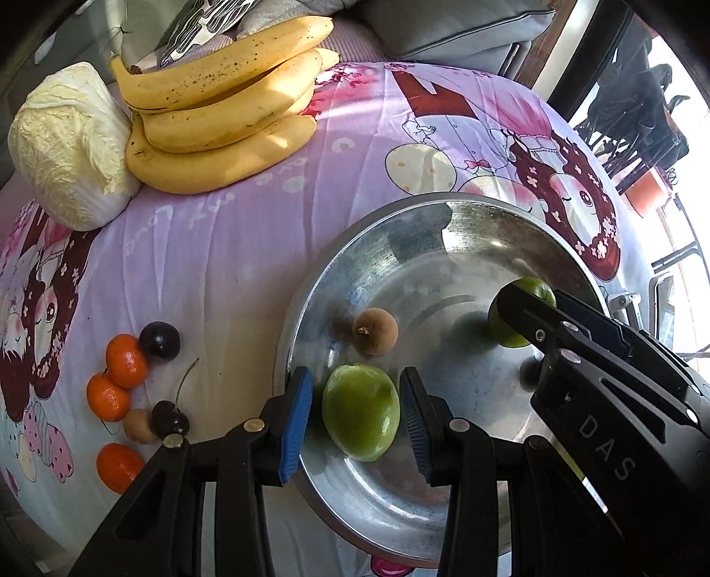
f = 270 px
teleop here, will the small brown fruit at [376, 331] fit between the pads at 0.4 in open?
No.
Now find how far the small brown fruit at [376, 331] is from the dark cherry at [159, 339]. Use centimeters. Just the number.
13.4
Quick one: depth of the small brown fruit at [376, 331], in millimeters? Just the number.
144
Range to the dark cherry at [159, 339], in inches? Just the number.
5.4
